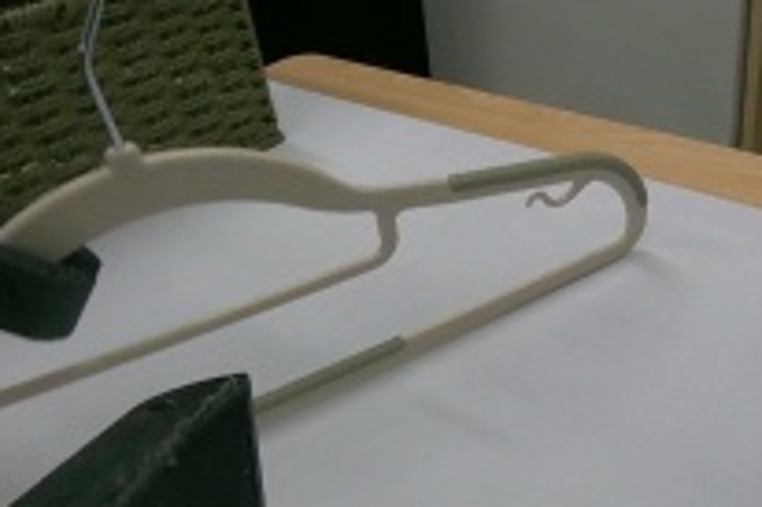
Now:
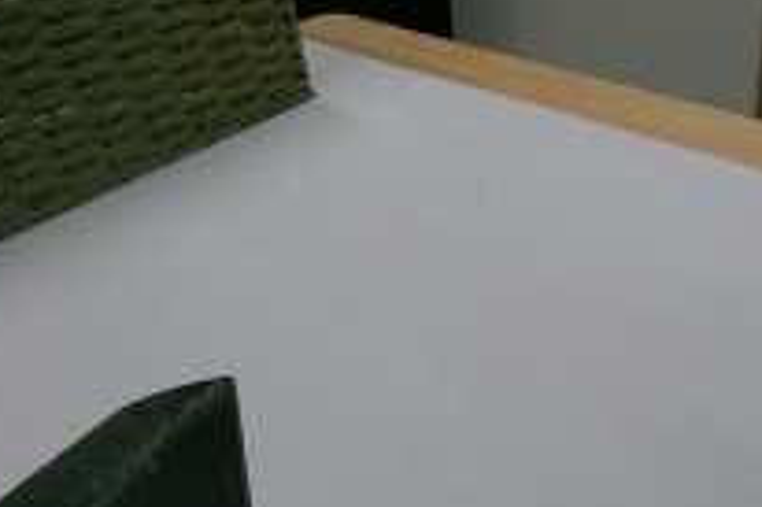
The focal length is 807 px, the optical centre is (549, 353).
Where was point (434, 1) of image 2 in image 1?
[410, 34]
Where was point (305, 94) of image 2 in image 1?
[274, 138]
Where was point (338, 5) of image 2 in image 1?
[308, 46]
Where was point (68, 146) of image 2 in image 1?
[34, 202]
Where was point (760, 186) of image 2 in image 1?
[726, 216]
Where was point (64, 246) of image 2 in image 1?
hidden
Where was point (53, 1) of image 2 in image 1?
[14, 60]
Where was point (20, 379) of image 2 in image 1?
out of view
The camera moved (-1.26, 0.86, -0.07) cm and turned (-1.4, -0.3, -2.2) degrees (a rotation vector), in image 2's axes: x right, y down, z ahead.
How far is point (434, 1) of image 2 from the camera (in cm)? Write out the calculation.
In image 1: (410, 34)
Lens distortion: small
Corrected for the turn = (410, 34) rotated by (1.4, 0.3, 2.2) degrees = (426, 6)
Parallax in x = 426 - 434 = -8 px, too small to triangulate
Estimated depth ≈ 148.5 cm
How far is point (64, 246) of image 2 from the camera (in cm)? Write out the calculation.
In image 1: hidden, so can't triangulate
Estimated depth ≈ 40.8 cm
